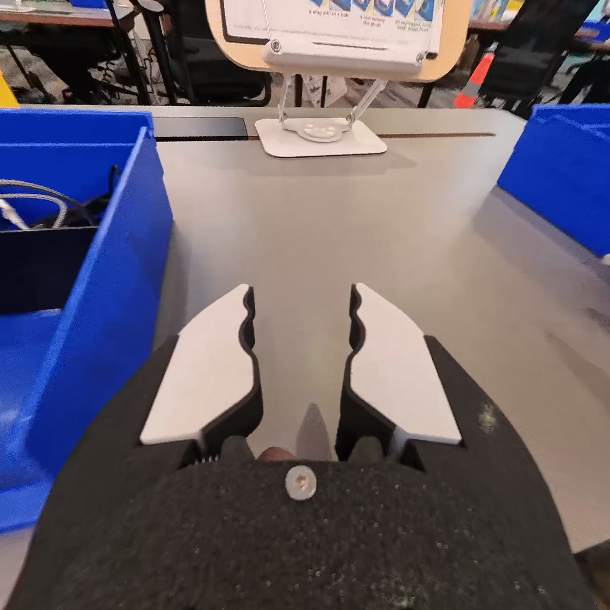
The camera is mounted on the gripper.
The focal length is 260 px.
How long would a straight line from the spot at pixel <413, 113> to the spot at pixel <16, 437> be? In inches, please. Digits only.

31.8

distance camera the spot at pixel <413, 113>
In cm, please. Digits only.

61.3

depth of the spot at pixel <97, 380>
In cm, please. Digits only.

11.8

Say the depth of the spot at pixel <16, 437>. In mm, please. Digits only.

76

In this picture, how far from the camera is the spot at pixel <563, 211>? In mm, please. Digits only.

343

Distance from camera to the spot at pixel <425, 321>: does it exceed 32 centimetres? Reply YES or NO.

NO.

